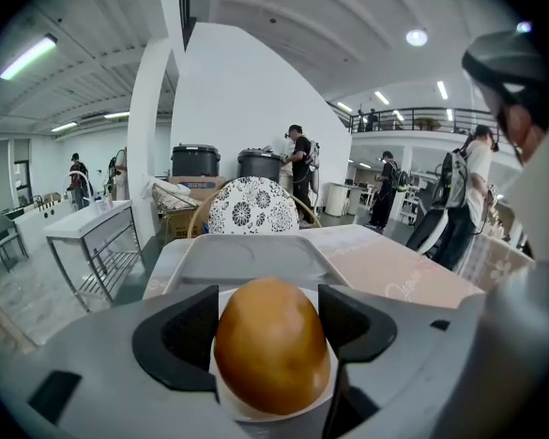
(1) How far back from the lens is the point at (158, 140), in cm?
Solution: It's about 309.5 cm away.
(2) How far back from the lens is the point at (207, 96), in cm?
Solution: It's about 164.9 cm away.
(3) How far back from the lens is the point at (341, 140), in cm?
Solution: It's about 299.8 cm away.
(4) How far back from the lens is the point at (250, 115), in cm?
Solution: It's about 202.2 cm away.
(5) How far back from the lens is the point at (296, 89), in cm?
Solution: It's about 213.8 cm away.
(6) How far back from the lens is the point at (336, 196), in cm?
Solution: It's about 300.3 cm away.
